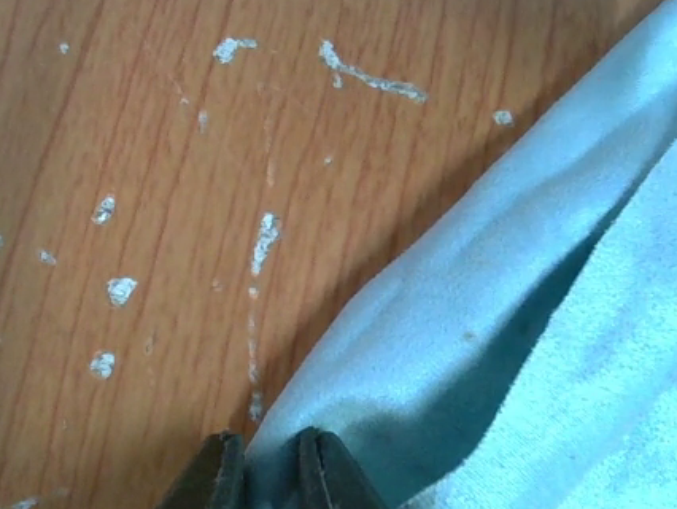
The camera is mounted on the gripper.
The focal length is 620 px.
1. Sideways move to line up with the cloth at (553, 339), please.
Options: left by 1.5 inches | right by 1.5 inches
right by 1.5 inches
